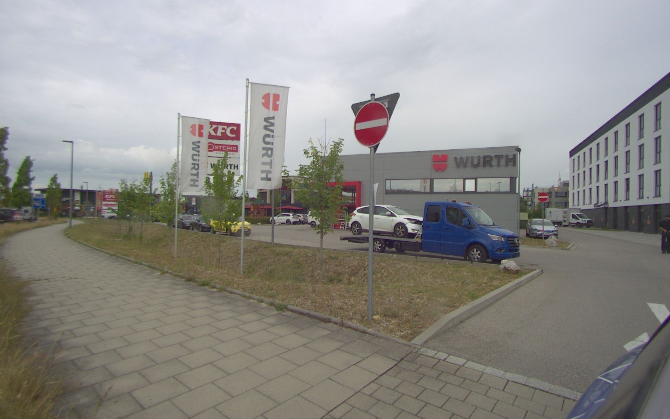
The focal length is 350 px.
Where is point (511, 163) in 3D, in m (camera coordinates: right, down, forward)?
(13.41, -3.00, 25.74)

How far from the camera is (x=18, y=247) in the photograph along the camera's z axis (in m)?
13.3

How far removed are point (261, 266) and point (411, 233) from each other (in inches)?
281

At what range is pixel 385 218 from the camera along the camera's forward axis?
51.0 feet

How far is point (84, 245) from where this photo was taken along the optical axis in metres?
13.8

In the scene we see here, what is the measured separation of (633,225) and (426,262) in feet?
137

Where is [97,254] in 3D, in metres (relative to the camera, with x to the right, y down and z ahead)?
(-7.33, 1.49, 10.92)

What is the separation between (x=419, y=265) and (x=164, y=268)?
25.4ft

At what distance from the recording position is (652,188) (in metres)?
35.7

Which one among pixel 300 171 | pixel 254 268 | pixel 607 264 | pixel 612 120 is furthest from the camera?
pixel 612 120

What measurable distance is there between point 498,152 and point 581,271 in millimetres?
17149

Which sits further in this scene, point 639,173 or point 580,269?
point 639,173

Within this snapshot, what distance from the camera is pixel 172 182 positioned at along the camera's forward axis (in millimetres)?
20783

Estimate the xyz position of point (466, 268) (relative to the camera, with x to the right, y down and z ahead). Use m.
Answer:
(4.03, 1.80, 10.30)

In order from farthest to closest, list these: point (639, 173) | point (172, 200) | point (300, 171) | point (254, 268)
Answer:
1. point (639, 173)
2. point (172, 200)
3. point (254, 268)
4. point (300, 171)

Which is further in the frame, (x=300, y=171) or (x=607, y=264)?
(x=607, y=264)

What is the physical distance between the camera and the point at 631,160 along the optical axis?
1644 inches

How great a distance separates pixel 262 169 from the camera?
1337cm

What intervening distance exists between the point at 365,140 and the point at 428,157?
24.8 m

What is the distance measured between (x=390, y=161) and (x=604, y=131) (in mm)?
41390

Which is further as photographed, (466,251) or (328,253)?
(328,253)

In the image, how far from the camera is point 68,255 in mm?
10746

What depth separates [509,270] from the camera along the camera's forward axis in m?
9.84
